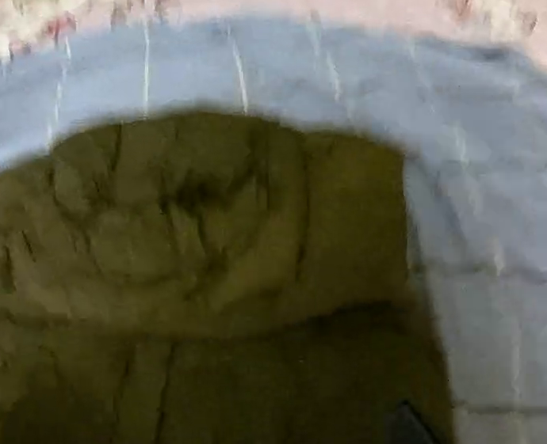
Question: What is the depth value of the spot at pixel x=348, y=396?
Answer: 17 inches

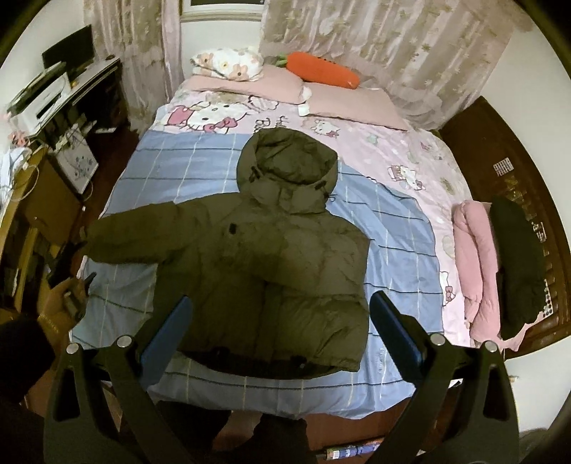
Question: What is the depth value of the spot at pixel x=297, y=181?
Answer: 28 inches

